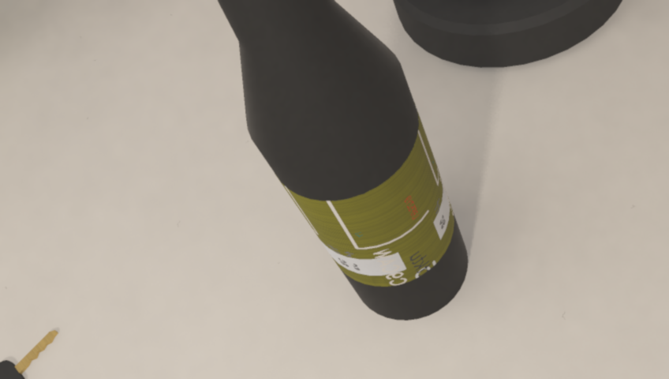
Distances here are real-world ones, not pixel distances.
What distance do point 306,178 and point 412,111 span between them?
46mm

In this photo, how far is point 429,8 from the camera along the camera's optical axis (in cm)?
42.1

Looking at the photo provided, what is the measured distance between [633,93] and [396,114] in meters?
0.194

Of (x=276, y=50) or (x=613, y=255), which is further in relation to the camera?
(x=613, y=255)

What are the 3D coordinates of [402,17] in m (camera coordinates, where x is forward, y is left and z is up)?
(0.446, -0.041, 0.102)

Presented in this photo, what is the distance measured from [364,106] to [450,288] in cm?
13.9

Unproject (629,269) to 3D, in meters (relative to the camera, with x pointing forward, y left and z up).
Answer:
(0.344, -0.135, -0.037)

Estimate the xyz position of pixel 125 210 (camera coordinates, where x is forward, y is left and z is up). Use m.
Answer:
(0.459, 0.128, -0.013)

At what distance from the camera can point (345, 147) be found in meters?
0.250

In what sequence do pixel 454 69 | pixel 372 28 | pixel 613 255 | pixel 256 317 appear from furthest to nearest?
pixel 372 28
pixel 454 69
pixel 256 317
pixel 613 255

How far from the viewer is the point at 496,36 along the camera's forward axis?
40.2cm

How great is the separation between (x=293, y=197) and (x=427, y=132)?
152 mm

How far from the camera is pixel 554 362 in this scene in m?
0.332

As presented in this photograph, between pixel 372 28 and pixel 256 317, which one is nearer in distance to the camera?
pixel 256 317

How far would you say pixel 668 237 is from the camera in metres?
0.346

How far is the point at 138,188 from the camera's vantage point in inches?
18.32

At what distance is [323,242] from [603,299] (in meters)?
0.131

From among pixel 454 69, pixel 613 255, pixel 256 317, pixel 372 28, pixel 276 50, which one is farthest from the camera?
pixel 372 28

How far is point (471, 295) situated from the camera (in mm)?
361

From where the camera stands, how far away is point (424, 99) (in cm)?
43.3

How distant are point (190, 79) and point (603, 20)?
26.2 cm

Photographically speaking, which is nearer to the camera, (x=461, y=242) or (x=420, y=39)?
(x=461, y=242)

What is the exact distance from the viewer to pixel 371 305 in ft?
1.191
